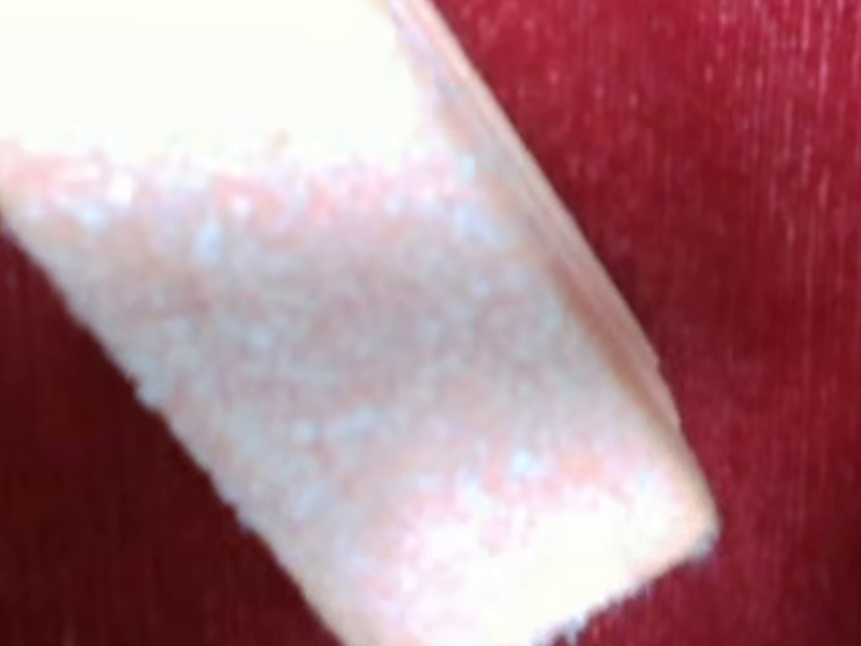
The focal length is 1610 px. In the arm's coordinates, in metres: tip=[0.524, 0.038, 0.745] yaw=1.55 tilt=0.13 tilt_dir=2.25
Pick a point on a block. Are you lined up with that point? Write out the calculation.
Block: at (148, 17)
Going straight down, the gripper lands at: (533, 509)
Gap right in the picture ~ -0.025 m
Gap up in the picture ~ 0.040 m
Picture right, in the arm's axes = (cos(yaw), sin(yaw)) = (cos(1.55), sin(1.55)) = (0.021, 1.000)
Picture up, in the arm's axes = (-sin(yaw), cos(yaw)) = (-1.000, 0.021)
Move = gap right * picture right + gap up * picture up = -0.025 * (0.021, 1.000) + 0.040 * (-1.000, 0.021) = (-0.041, -0.024) m
New position = tip + move = (0.524, 0.038) + (-0.041, -0.024) = (0.483, 0.014) m
Length of the move = sqrt((-0.041)**2 + (-0.024)**2) = 0.048 m
Lined up (within 0.02 m)? 0.048 >= 0.02, so no
